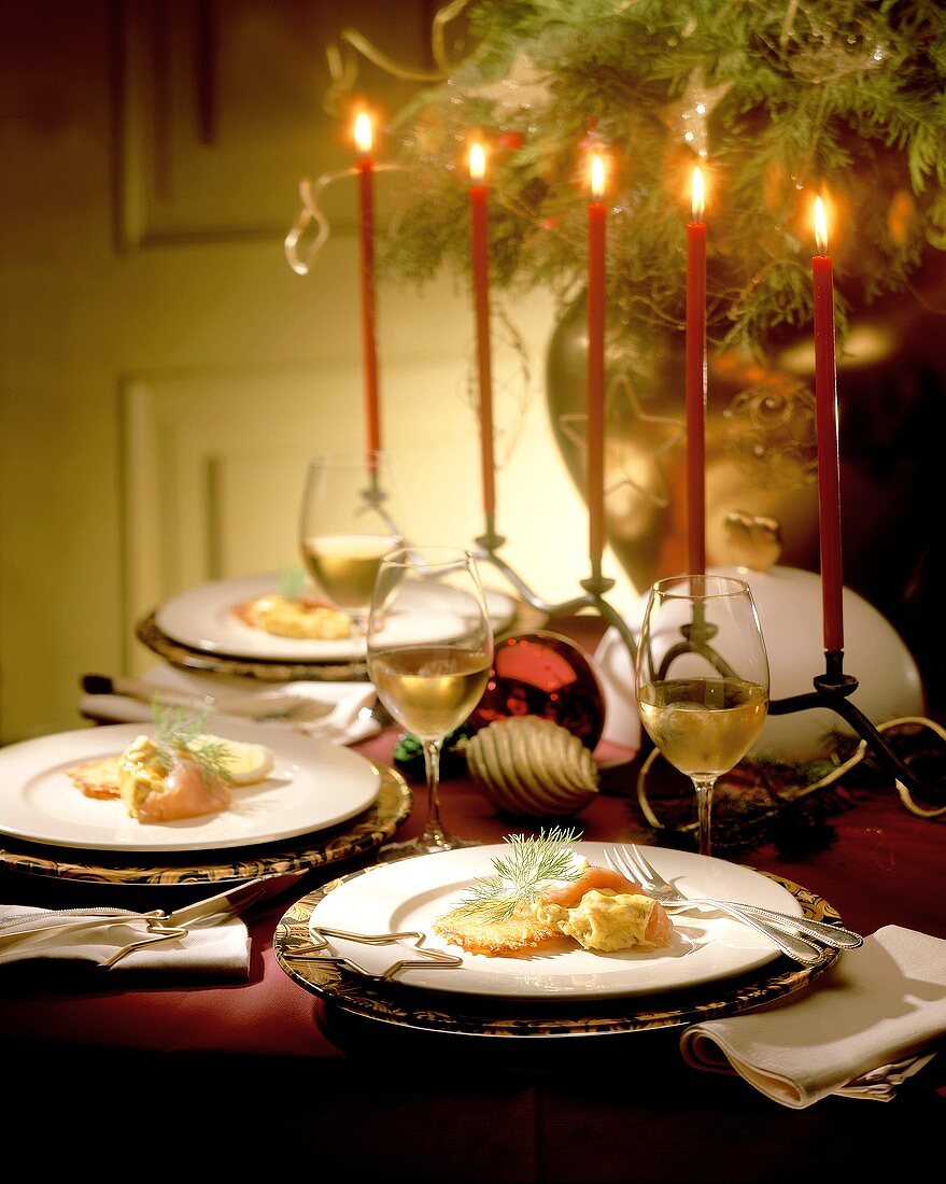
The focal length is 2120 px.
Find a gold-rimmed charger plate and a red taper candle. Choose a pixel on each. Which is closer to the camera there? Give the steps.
Gold-rimmed charger plate: at (533, 1011), depth ~ 109.6 cm
Red taper candle: at (829, 436), depth ~ 132.2 cm
Comparison: 109.6 < 132.2
Closer to the camera: gold-rimmed charger plate
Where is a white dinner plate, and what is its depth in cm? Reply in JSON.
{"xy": [547, 970], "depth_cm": 113.8}
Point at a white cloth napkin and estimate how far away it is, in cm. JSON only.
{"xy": [326, 727], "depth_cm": 168.6}
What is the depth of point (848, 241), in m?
1.543
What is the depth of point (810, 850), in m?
1.398
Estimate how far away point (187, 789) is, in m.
1.375
